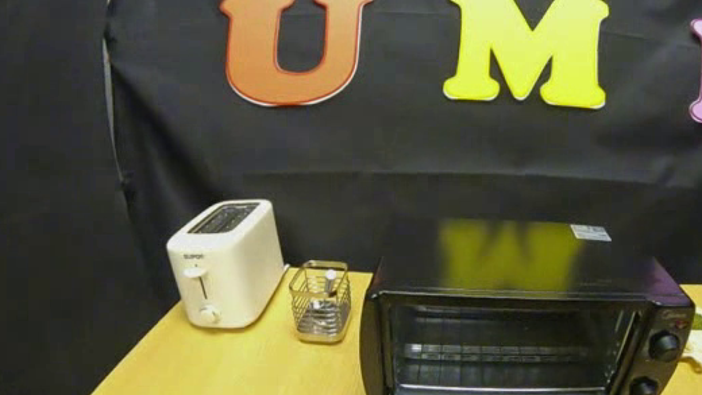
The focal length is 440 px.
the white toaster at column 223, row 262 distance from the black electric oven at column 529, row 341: 41 cm
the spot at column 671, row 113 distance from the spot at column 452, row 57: 46 cm
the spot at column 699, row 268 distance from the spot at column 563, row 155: 44 cm
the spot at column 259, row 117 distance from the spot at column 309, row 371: 54 cm
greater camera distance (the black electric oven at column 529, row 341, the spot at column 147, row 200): The spot at column 147, row 200
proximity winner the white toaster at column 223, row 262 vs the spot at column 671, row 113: The white toaster at column 223, row 262
